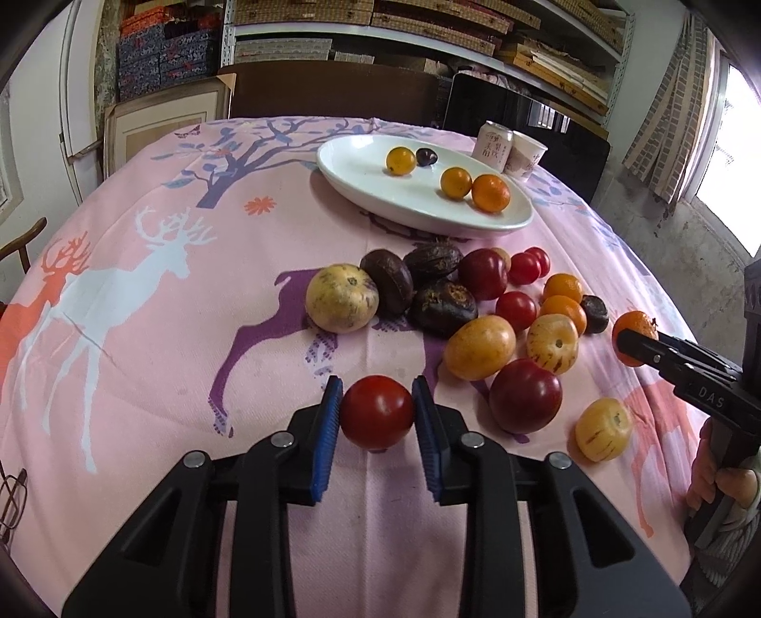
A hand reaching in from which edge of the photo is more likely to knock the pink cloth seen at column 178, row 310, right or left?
Left.
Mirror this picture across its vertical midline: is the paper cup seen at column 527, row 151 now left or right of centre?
Left.
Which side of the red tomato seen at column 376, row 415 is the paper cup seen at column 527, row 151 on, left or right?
Right.
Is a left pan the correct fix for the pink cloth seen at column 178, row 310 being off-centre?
Yes.
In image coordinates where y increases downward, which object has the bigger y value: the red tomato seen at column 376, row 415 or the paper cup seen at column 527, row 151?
The red tomato.
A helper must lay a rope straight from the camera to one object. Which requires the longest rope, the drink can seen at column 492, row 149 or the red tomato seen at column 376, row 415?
The drink can.
